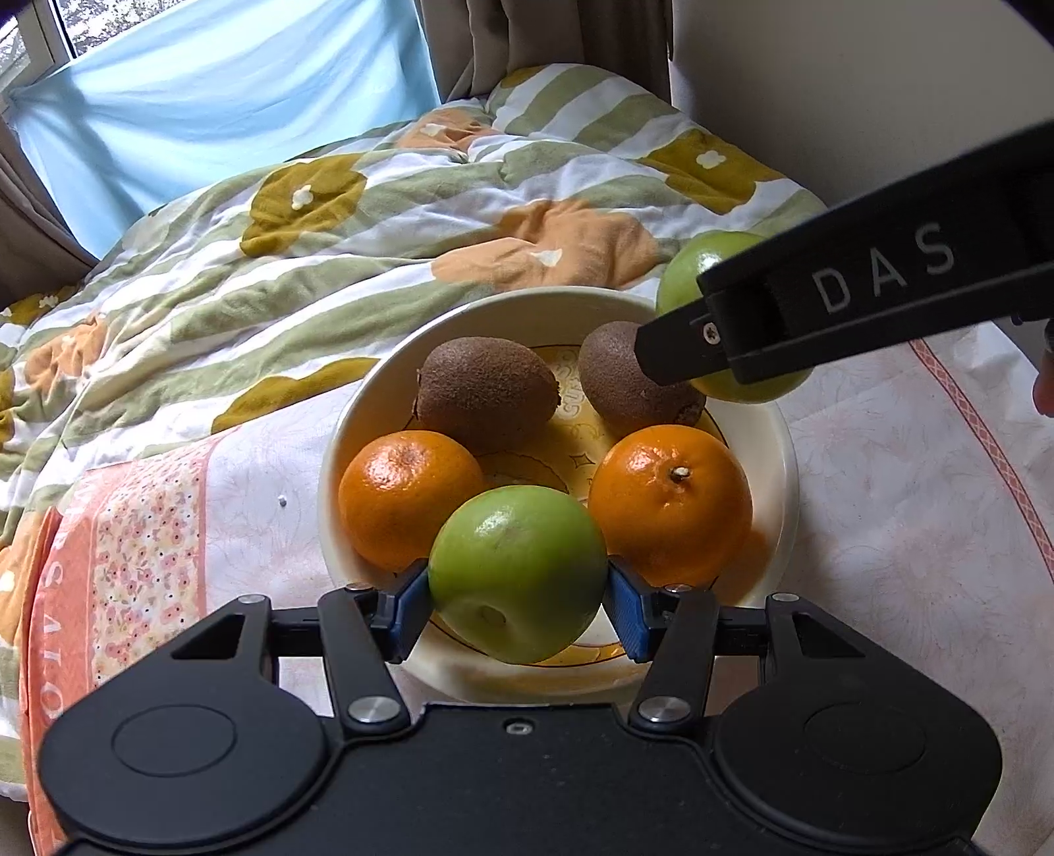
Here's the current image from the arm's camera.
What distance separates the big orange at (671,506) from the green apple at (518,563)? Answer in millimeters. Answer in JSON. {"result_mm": 59}
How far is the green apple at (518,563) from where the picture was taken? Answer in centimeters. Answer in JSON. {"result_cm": 12.7}
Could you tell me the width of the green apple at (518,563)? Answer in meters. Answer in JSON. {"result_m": 0.050}
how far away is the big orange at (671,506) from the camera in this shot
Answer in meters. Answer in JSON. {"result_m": 0.156}
